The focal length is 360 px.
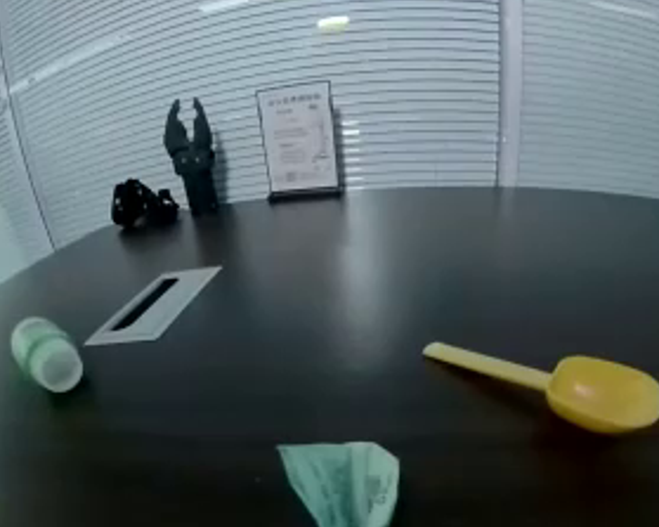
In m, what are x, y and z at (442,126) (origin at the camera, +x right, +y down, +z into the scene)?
(0.252, -0.322, 0.814)

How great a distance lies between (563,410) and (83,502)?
0.243m

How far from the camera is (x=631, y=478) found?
0.106 metres

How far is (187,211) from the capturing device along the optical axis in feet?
2.915

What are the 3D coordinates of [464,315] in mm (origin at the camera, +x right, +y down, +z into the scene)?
(102, 36, 258)

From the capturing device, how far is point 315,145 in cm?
77.5

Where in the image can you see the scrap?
[341, 483]

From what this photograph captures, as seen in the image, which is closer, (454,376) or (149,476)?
(149,476)

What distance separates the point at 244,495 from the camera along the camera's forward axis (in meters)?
0.132

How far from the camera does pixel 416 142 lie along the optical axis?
0.833 metres

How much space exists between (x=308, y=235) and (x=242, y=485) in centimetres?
40.2

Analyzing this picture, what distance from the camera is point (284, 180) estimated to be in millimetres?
812

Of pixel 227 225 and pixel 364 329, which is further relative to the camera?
pixel 227 225

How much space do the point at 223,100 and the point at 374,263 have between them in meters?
0.667

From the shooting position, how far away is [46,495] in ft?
0.447

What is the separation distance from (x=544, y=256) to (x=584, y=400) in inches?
10.79

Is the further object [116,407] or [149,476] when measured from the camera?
[116,407]

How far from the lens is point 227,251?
48.9 centimetres
